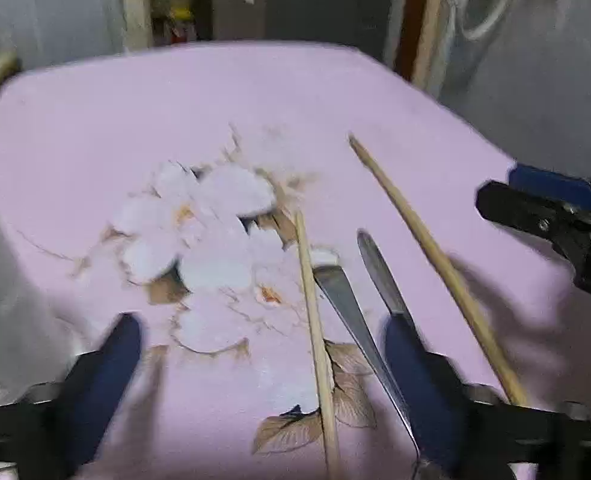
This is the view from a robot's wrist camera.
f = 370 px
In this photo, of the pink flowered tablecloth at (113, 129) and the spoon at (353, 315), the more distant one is the pink flowered tablecloth.
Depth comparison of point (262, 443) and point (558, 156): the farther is point (558, 156).
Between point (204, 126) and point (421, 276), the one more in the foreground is point (421, 276).
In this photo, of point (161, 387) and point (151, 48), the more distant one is point (151, 48).
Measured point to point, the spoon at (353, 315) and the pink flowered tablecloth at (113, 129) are 22.9 centimeters apart.
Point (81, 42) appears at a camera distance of 49.7 centimeters.
